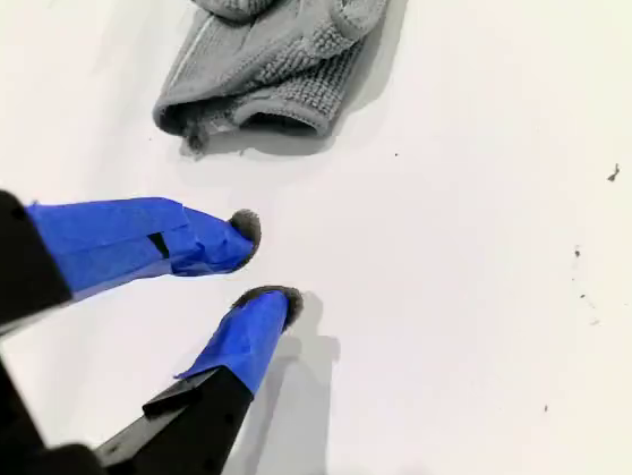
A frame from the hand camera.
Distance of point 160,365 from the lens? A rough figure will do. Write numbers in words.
Seven inches.
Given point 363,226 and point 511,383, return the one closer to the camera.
Point 511,383.
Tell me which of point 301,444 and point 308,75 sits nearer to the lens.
Point 301,444.
